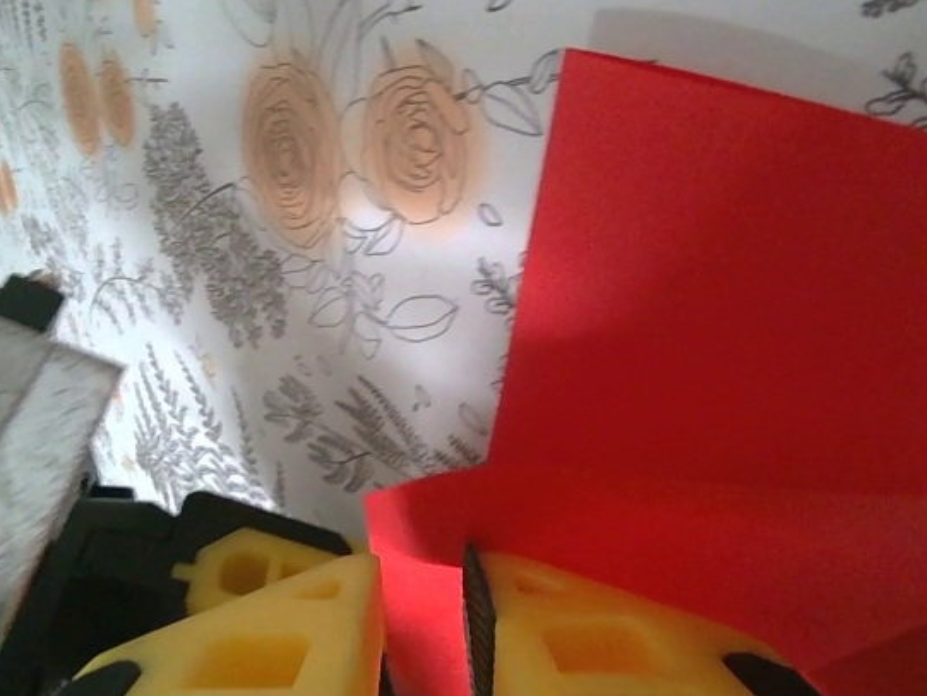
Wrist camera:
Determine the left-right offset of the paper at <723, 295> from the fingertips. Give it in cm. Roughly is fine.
right 3

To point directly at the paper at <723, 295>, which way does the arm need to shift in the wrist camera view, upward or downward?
up

